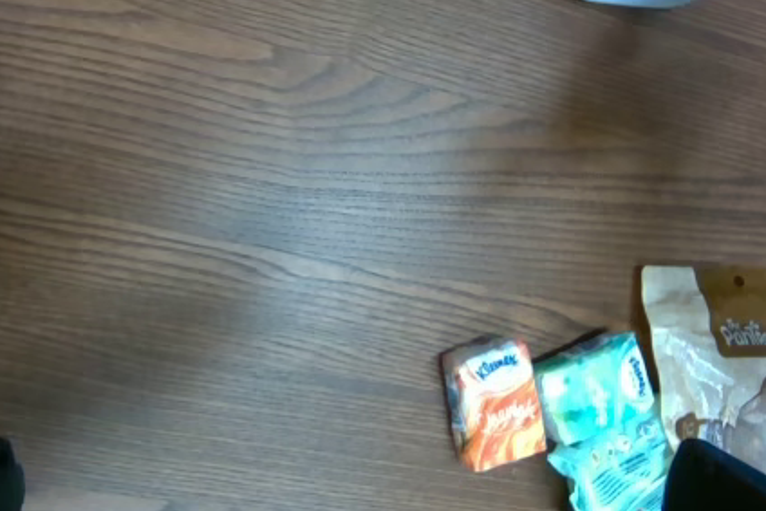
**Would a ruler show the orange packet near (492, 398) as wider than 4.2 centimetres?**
yes

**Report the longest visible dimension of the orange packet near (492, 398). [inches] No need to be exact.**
3 inches or so.

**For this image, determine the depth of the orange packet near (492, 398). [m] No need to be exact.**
I'd estimate 0.36 metres.

